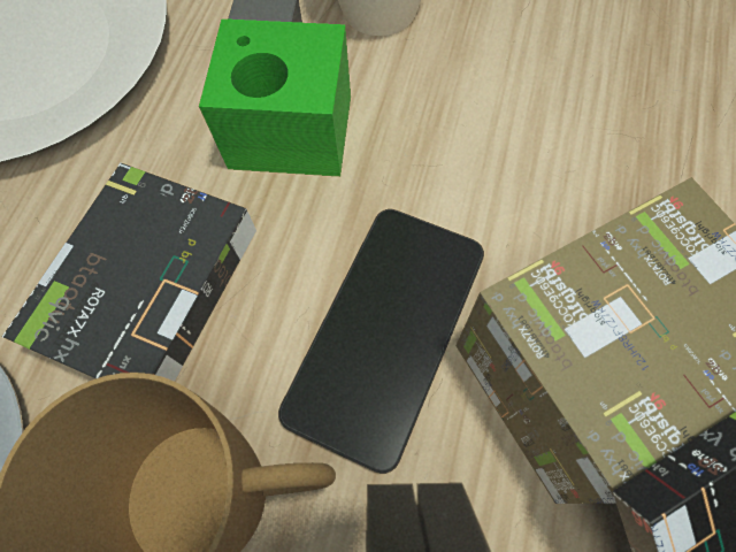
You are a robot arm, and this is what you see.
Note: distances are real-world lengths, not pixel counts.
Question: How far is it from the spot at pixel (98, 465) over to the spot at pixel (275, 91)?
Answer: 10 inches.

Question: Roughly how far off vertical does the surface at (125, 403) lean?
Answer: 3°.

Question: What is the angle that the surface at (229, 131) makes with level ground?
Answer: 90°.

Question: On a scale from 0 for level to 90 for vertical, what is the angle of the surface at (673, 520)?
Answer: 40°.

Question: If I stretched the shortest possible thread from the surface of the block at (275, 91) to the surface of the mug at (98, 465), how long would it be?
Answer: 7 inches.

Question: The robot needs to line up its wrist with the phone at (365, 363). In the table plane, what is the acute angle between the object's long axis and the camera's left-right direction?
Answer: 65°.

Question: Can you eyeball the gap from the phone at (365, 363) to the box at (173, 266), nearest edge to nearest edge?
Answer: 3 inches.

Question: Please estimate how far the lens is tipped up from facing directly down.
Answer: 23°.

